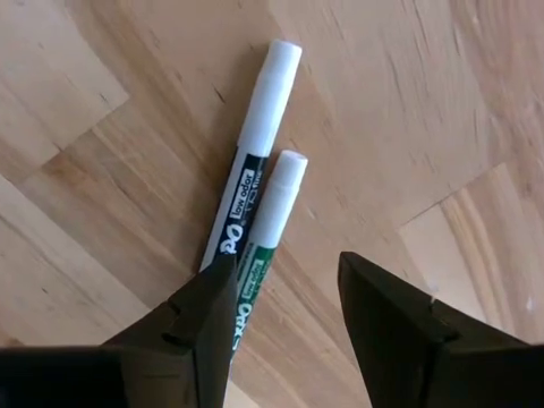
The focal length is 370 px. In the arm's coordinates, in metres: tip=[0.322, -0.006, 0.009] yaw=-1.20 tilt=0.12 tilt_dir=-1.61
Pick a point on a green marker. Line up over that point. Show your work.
Green marker: at (268, 228)
Where the gripper would land: (283, 244)
Gap right in the picture ≈ -0.006 m
Gap up in the picture ≈ 0.007 m
Picture right, in the arm's axes = (cos(yaw), sin(yaw)) = (cos(-1.20), sin(-1.20)) = (0.362, -0.932)
Picture up, in the arm's axes = (-sin(yaw), cos(yaw)) = (0.932, 0.362)
Move = gap right · picture right + gap up · picture up = -0.006 · (0.362, -0.932) + 0.007 · (0.932, 0.362) = (0.004, 0.008) m
New position = tip + move = (0.322, -0.006) + (0.004, 0.008) = (0.326, 0.002) m
Distance to move = √(0.004² + 0.008²) = 0.009 m
Already lined up (within 0.02 m)? 0.009 < 0.02, so yes
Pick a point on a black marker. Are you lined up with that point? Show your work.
Black marker: at (253, 160)
Where the gripper would land: (283, 244)
Gap right in the picture ≈ -0.010 m
Gap up in the picture ≈ 0.030 m
Picture right, in the arm's axes = (cos(yaw), sin(yaw)) = (cos(-1.20), sin(-1.20)) = (0.362, -0.932)
Picture up, in the arm's axes = (-sin(yaw), cos(yaw)) = (0.932, 0.362)
Move = gap right · picture right + gap up · picture up = -0.010 · (0.362, -0.932) + 0.030 · (0.932, 0.362) = (0.024, 0.020) m
New position = tip + move = (0.322, -0.006) + (0.024, 0.020) = (0.346, 0.014) m
Distance to move = √(0.024² + 0.020²) = 0.031 m
Lined up (within 0.02 m)? 0.031 ≥ 0.02, so no
